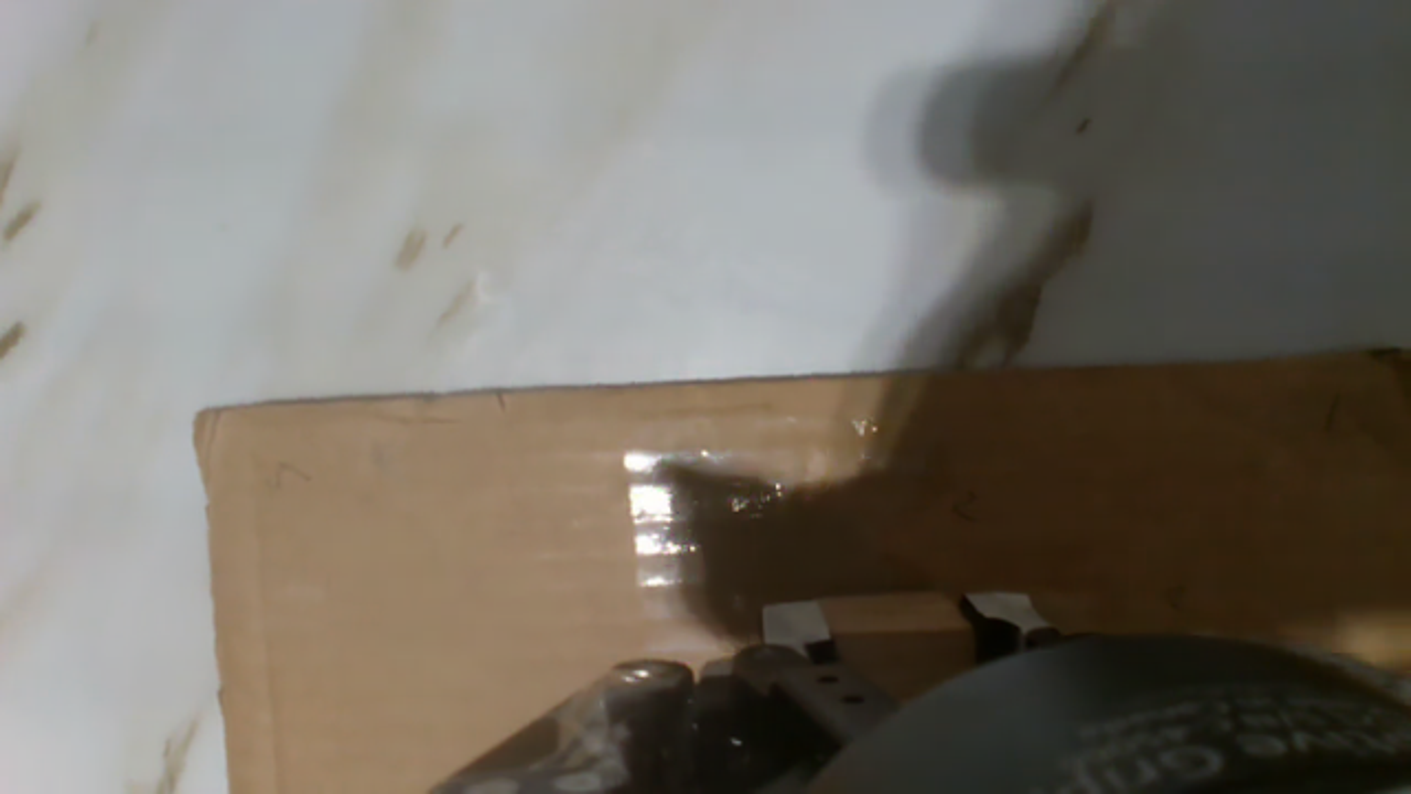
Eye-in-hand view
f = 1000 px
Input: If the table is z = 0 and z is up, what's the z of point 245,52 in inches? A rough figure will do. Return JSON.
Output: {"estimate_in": 0}
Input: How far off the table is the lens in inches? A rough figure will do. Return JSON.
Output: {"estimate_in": 9}
